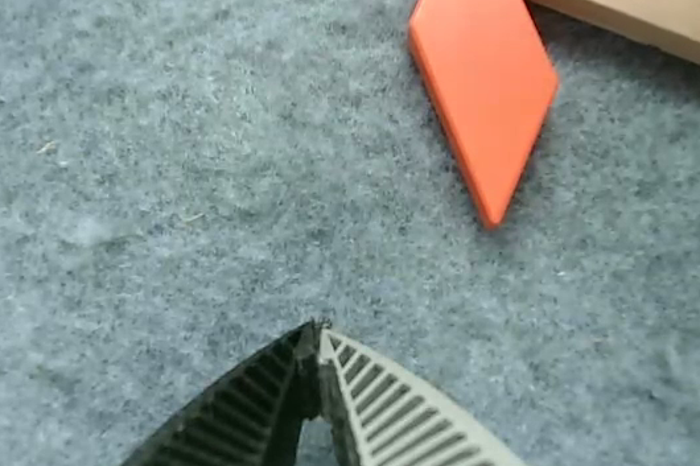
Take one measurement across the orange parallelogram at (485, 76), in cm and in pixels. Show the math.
Real size ~ 2.7 cm
Endpoints: (428, 91), (551, 61)
Apparent size = sqrt((551 - 428)**2 + (91 - 61)**2) = 127 px
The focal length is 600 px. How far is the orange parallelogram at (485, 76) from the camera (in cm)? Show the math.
Depth = focal length * real size / apparent size = 600 * 2.7 / 127 = 12.8 cm
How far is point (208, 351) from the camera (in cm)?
13.5
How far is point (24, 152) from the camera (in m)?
0.14
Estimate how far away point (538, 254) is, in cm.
13.3
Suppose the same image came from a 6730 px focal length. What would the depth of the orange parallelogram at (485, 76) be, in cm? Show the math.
Depth = focal length * real size / apparent size = 6730 * 2.7 / 127 = 143.1 cm
